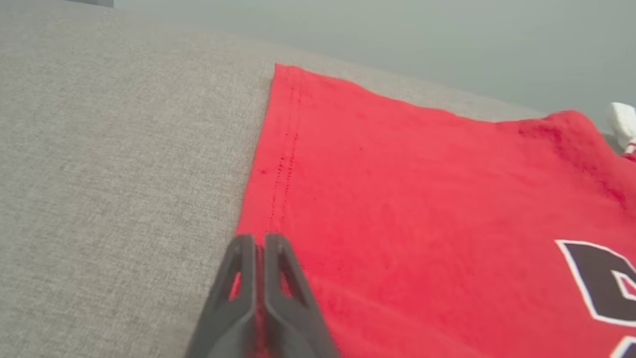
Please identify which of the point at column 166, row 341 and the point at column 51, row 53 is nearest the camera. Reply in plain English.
The point at column 166, row 341 is nearer the lens.
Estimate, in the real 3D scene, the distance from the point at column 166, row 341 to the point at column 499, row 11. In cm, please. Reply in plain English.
About 59.1 cm.
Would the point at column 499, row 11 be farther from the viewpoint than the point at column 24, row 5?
yes
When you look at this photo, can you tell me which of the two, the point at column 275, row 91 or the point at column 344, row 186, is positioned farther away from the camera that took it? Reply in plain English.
The point at column 275, row 91.
